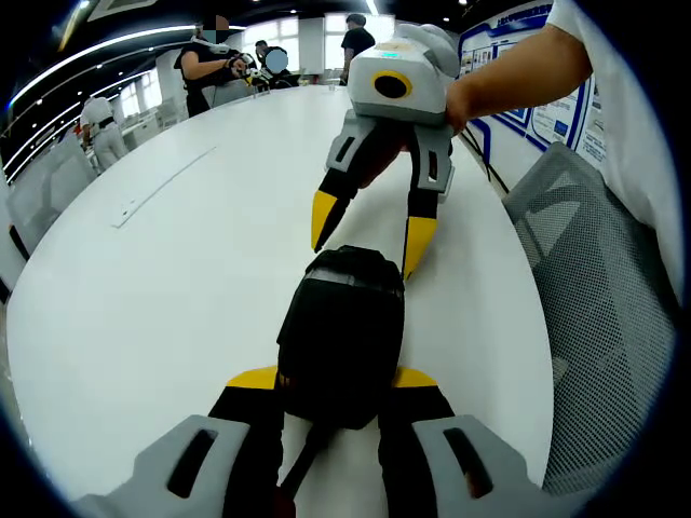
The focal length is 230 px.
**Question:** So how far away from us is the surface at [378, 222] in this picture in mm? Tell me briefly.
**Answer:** 244 mm, roughly.

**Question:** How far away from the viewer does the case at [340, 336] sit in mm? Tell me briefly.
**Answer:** 72 mm.

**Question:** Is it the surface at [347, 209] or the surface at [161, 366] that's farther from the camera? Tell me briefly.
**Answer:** It's the surface at [347, 209].

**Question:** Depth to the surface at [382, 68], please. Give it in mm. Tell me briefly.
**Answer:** The surface at [382, 68] sits about 108 mm away.

